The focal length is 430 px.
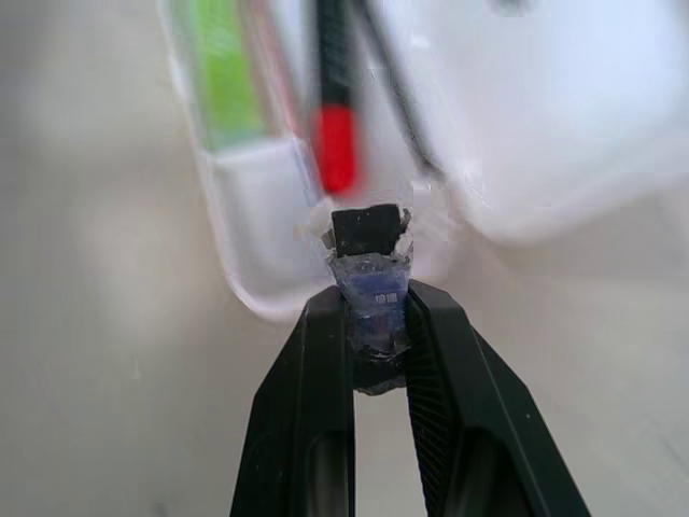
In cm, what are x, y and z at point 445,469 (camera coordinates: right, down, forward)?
(1.7, 3.3, 6.6)

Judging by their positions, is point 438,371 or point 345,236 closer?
point 438,371

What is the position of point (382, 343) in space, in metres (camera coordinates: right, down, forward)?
(0.009, 0.017, 0.084)

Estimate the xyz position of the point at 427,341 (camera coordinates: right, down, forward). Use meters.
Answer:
(0.015, 0.014, 0.073)

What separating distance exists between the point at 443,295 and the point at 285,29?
6.09 inches

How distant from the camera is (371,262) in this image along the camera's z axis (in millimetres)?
88

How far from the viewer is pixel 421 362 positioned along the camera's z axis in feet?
0.247

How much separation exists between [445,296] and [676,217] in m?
0.139

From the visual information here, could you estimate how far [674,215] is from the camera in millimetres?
164

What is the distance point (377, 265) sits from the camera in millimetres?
88

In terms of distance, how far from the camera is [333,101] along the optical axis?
17.5cm

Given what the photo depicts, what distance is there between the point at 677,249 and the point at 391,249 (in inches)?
5.47

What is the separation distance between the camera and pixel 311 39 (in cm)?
18.2

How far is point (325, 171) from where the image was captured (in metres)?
0.169

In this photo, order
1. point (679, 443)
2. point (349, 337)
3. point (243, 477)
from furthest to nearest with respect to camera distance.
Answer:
point (679, 443) > point (349, 337) > point (243, 477)

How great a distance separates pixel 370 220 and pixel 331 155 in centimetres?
8.3

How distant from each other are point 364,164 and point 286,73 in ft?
0.178

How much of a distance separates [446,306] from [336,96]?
0.409 ft

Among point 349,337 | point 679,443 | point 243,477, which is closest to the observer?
point 243,477

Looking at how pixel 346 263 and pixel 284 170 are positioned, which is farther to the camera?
pixel 284 170

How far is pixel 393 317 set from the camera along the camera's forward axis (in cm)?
8.4

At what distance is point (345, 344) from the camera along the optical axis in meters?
0.068

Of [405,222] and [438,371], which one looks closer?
[438,371]
